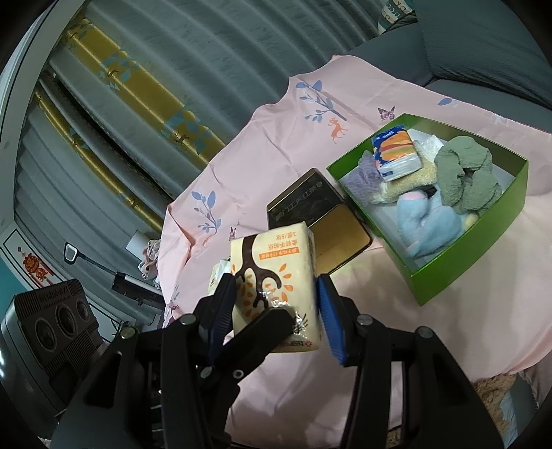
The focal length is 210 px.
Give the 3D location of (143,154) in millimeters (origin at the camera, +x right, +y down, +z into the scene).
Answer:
(-806, -438, 1044)

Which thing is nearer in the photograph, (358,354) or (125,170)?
(358,354)

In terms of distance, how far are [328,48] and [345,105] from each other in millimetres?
687

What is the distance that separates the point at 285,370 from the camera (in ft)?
0.812

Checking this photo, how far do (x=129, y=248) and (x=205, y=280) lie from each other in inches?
37.33

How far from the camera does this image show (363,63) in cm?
52.4

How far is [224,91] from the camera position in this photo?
3.091ft

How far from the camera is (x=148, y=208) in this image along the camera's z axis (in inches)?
48.45

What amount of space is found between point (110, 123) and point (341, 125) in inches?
51.43

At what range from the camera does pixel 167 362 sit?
49mm

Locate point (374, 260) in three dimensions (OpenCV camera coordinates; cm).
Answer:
(13.5, 4.6, 27.1)

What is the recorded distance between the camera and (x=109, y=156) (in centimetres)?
99.2

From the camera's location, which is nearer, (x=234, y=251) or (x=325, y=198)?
(x=234, y=251)

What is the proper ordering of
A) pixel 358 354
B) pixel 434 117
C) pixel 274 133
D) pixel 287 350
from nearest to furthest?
pixel 358 354 → pixel 287 350 → pixel 434 117 → pixel 274 133

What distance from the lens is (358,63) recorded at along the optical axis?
53.0cm

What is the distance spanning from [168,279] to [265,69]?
3.757ft

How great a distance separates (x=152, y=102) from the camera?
891mm

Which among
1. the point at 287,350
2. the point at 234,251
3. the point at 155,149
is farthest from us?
the point at 155,149

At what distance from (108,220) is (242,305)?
1691mm

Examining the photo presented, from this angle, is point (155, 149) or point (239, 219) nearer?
point (239, 219)

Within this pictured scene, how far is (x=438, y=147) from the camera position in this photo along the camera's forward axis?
6.86 inches

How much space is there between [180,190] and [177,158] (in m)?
0.204

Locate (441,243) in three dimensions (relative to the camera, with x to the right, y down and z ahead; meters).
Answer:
(0.166, 0.016, 0.168)
